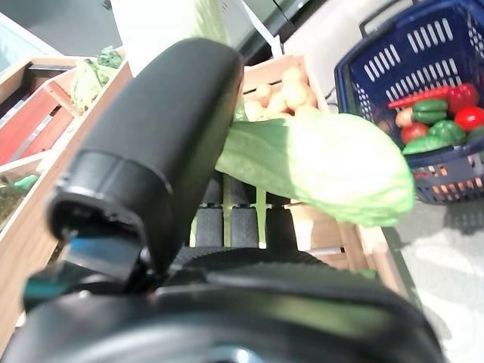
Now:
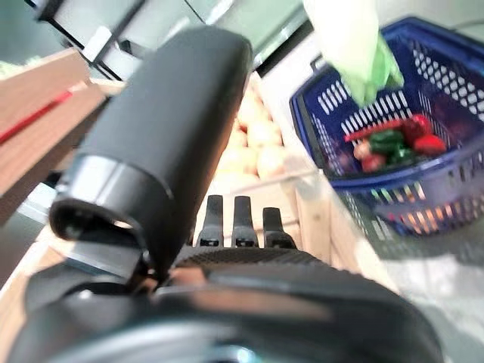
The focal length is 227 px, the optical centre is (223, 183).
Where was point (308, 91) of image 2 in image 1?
[355, 59]
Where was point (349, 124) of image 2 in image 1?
[394, 90]
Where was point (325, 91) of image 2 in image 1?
[372, 58]
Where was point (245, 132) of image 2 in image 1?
[292, 113]
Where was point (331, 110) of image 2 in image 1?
[377, 76]
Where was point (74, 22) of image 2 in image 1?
out of view
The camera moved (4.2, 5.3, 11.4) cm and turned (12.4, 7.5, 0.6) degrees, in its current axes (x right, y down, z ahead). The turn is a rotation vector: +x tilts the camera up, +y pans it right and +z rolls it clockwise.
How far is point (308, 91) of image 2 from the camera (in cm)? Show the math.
In image 1: (355, 59)
Lens distortion: small
With the camera's turn undone = (355, 59) rotated by (-12.4, -7.5, -0.6) degrees = (308, 121)
Shift in y = 121 - 91 = 30 px
Pixels from centre = 121 - 183 = -62 px
Depth = (focal length * move down - pixels from centre * move ahead) / shift = (227 * 5.3 - (-62) * 11.4) / 30 = (1203.1 - (-706.8)) / 30 = 1909.9 / 30 = 63.7 cm
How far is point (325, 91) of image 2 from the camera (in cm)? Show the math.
In image 1: (372, 58)
Lens distortion: small
With the camera's turn undone = (372, 58) rotated by (-12.4, -7.5, -0.6) degrees = (322, 121)
Shift in y = 121 - 91 = 30 px
Pixels from centre = 121 - 183 = -62 px
Depth = (focal length * move down - pixels from centre * move ahead) / shift = (227 * 5.3 - (-62) * 11.4) / 30 = (1203.1 - (-706.8)) / 30 = 1909.9 / 30 = 63.7 cm
